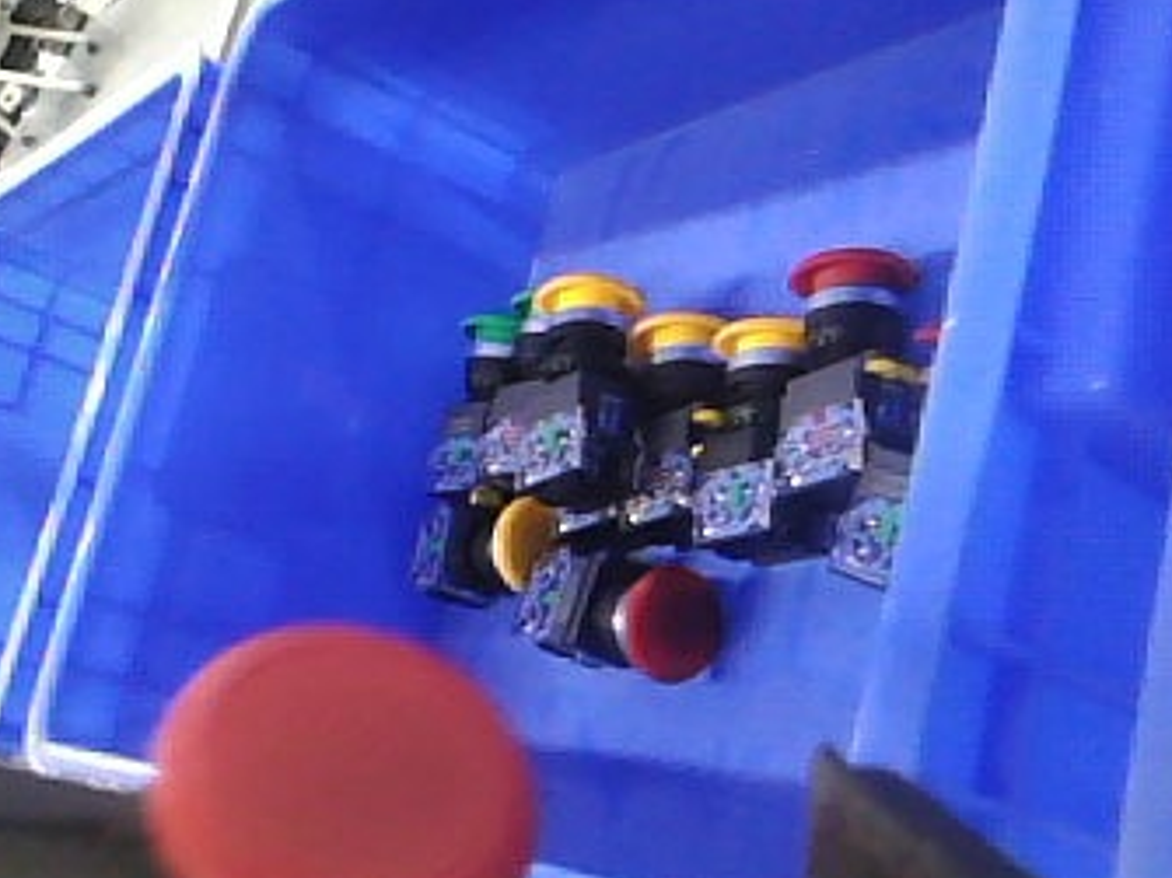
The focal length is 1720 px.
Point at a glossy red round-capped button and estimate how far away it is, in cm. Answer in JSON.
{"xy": [337, 799], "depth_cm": 15.9}
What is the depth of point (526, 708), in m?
0.648
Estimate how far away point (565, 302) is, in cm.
61.7
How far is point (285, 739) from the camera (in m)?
0.163
